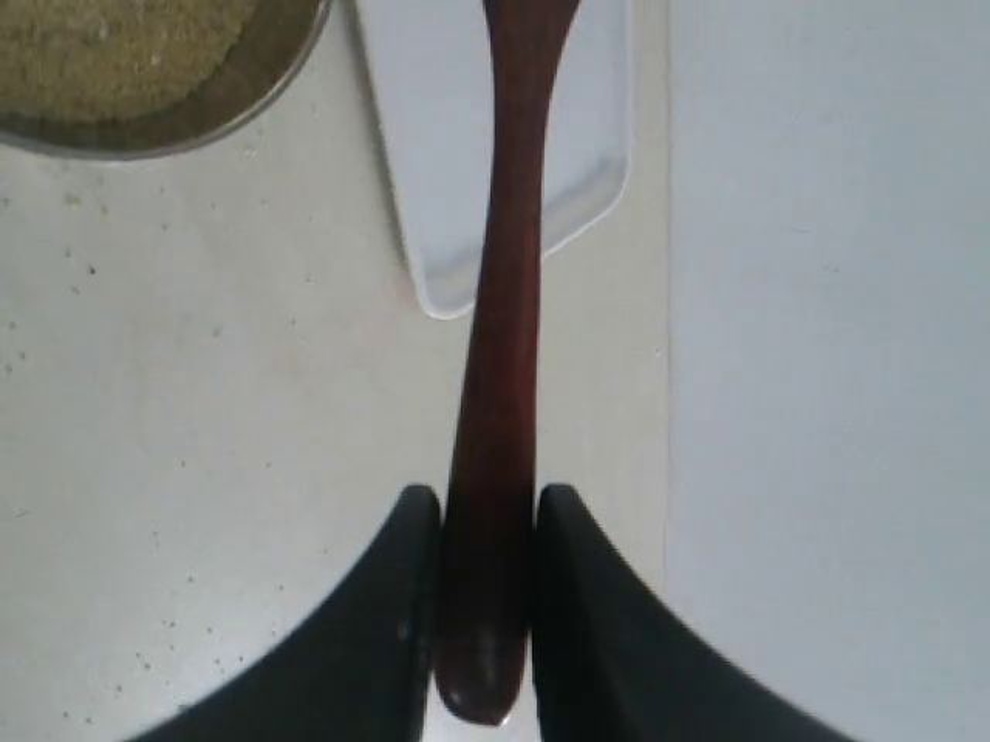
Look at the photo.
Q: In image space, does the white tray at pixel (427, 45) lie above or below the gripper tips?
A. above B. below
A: A.
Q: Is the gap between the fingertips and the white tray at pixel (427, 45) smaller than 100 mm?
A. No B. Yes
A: A.
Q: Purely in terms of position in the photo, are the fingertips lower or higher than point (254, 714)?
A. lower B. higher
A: B.
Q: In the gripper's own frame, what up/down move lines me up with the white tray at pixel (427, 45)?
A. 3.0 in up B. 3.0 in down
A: A.
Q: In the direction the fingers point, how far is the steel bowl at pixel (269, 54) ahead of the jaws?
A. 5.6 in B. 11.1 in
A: A.
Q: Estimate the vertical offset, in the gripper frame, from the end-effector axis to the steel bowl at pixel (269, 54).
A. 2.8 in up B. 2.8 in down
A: A.
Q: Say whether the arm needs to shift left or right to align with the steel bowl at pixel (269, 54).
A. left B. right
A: A.
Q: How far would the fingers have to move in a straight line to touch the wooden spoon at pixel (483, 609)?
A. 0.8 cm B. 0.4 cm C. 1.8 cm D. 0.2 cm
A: C.
